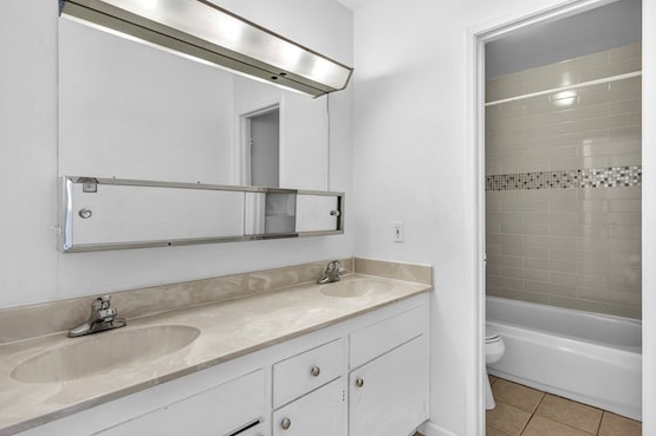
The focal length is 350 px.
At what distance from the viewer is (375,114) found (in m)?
2.07

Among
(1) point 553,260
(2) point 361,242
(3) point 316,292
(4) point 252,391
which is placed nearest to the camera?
(4) point 252,391

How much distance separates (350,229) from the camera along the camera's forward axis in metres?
2.20

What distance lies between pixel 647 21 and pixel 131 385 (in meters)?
1.98

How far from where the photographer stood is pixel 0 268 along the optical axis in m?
1.12

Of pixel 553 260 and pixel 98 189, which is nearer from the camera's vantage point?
pixel 98 189

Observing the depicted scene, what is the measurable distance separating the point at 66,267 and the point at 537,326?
3101mm

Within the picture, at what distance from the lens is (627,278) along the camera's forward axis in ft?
7.86

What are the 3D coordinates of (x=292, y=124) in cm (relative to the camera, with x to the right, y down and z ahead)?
(-19, -51, 188)

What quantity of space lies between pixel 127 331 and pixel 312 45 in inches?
65.3

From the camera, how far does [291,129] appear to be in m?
1.87

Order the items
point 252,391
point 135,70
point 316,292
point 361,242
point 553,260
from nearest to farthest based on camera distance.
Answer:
point 252,391 < point 135,70 < point 316,292 < point 361,242 < point 553,260

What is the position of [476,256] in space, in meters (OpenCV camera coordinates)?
(0.73, 0.19, 1.67)

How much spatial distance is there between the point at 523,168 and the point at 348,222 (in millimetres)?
1763

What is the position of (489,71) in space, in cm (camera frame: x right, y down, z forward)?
(143, -129, 295)

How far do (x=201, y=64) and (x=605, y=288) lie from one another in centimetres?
304

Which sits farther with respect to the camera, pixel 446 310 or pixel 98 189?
pixel 446 310

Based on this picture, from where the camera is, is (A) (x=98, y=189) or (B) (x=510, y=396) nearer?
(A) (x=98, y=189)

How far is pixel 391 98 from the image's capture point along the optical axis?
77.9 inches

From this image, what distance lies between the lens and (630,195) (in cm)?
236

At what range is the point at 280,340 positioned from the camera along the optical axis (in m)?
1.13

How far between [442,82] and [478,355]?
1.39 meters

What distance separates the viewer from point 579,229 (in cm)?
260
